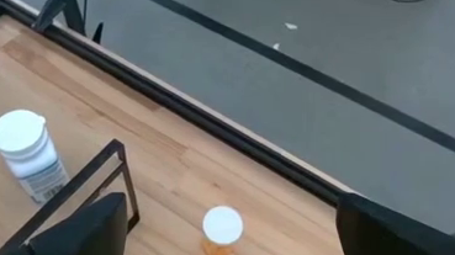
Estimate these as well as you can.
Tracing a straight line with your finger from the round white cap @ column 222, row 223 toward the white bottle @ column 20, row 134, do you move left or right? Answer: left
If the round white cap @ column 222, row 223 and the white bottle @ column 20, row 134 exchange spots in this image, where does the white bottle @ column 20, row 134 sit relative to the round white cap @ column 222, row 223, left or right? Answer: right
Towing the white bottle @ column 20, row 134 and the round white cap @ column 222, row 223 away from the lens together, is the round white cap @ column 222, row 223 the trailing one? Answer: no
